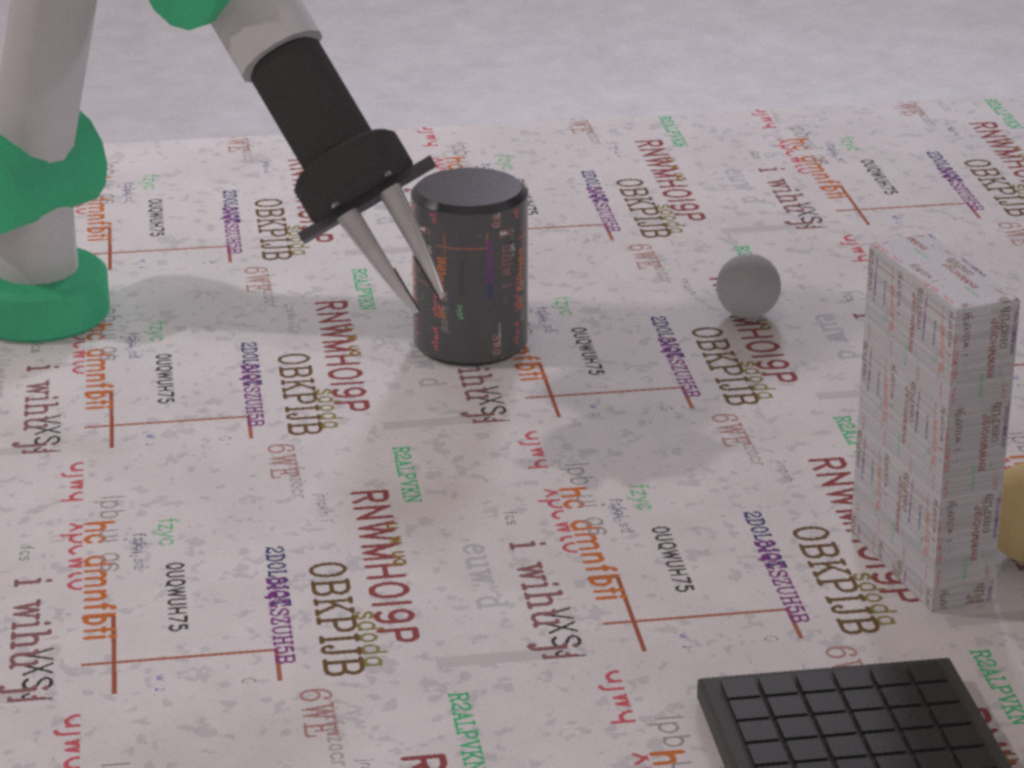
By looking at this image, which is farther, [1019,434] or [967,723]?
[1019,434]

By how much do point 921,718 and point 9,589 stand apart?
492mm

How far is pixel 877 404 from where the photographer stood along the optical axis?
4.440ft

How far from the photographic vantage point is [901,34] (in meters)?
4.214

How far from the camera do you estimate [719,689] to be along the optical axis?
48.83 inches

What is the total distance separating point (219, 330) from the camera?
1654mm

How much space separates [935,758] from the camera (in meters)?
1.181

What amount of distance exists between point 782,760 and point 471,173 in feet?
1.799

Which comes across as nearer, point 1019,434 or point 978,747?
point 978,747

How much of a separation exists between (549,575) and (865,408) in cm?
19.4

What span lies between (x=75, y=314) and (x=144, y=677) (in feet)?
1.375

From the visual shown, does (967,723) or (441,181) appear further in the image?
(441,181)

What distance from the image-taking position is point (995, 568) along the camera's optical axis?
1.374 m

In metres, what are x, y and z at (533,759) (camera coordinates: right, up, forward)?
(0.010, -0.181, 1.211)

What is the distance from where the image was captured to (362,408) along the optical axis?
1.551m

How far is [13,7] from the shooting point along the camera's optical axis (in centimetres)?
153.9

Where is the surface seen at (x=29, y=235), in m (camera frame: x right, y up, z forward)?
(-0.310, 0.096, 1.620)
